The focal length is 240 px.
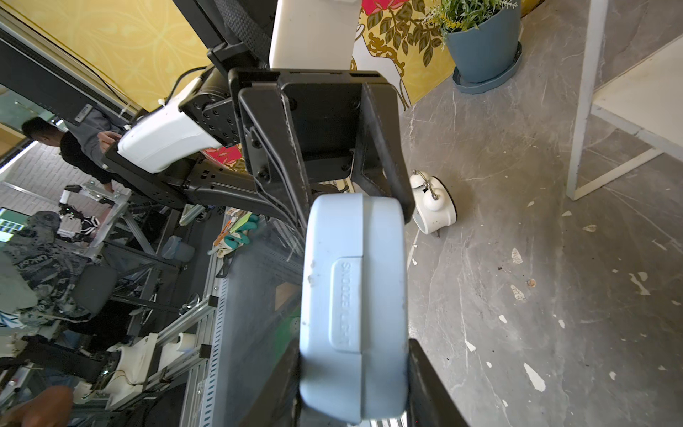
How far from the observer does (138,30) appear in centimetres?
46.0

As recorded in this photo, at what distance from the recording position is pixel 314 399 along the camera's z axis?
7.9cm

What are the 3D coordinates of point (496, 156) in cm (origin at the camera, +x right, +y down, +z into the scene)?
(26.2, -9.8, 42.6)

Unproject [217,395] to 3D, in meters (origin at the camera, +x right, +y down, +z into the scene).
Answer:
(-0.288, 0.368, 0.522)

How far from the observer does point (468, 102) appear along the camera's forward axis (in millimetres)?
518

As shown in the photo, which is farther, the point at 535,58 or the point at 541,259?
the point at 535,58

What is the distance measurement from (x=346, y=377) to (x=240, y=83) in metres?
0.14

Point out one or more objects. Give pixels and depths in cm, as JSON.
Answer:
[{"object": "light blue clock", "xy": [353, 296], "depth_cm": 8.2}, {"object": "counter", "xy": [535, 277], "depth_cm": 31.8}]

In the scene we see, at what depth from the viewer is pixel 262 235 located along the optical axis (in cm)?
72.5

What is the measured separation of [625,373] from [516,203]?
21.2 cm

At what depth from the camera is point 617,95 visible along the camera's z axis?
213 millimetres

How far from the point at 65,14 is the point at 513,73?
840 mm

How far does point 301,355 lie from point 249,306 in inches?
23.70

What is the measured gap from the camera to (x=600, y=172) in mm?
332

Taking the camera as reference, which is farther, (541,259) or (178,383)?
(178,383)

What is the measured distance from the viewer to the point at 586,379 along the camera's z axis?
0.25 metres

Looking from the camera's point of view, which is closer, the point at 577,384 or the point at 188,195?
the point at 577,384

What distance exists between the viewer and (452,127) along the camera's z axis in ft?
1.68
